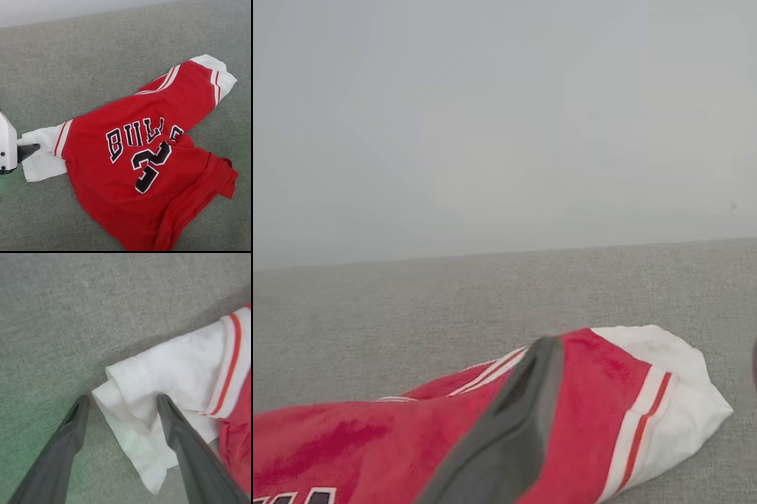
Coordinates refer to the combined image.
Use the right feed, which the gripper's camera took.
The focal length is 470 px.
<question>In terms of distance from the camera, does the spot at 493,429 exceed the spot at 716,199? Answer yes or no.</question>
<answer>no</answer>
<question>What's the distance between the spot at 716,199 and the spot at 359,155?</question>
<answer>419 millimetres</answer>
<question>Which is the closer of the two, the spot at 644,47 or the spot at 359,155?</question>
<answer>the spot at 644,47</answer>
